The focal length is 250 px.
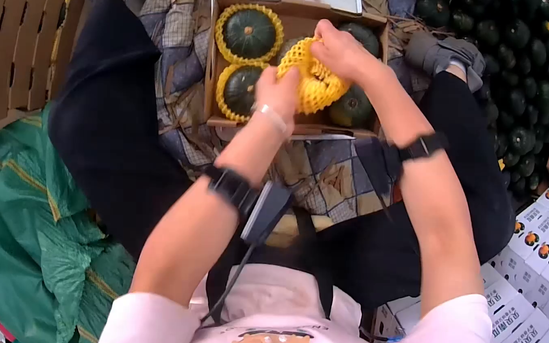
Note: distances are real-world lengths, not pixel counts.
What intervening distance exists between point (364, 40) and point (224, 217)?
36.4 centimetres

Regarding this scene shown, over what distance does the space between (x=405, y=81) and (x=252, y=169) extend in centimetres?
48.3

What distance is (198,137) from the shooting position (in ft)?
1.730

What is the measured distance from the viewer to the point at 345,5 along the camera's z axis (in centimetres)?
39.5

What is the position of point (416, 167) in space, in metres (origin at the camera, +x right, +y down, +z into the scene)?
(0.158, -0.003, 0.248)

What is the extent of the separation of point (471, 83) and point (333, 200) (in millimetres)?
428

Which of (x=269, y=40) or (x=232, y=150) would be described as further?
(x=269, y=40)

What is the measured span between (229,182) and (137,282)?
0.487 ft

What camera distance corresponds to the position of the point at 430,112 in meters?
0.472

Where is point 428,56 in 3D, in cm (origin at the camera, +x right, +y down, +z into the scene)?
(35.3, -25.1, 44.4)

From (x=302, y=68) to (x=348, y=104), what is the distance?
10.5 centimetres

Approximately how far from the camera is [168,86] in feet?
1.539

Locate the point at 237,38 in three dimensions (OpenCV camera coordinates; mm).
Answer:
(-59, -213, 360)

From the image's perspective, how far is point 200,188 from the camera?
26.1 cm

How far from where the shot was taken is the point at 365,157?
276 millimetres

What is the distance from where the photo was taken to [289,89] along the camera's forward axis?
31.4 cm

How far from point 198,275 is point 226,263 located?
5.6cm

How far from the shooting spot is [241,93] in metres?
0.381

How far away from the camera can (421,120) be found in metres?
0.260
